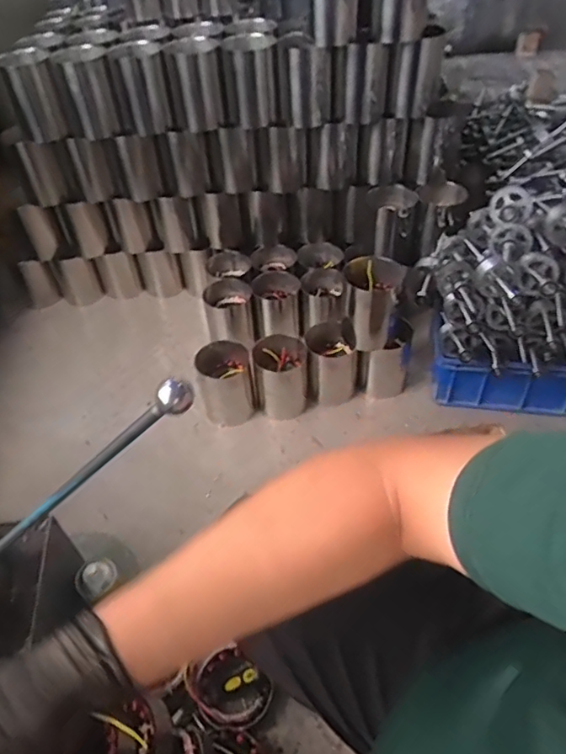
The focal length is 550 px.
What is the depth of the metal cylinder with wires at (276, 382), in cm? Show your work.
Opposite edges: (279, 334), (280, 420)
True size ~ 19.8 cm
Apparent size = sqrt((280 - 279)**2 + (420 - 334)**2) = 86 px
Distance from the camera = focal length * true size / apparent size = 550 * 19.8 / 86 = 126.6 cm
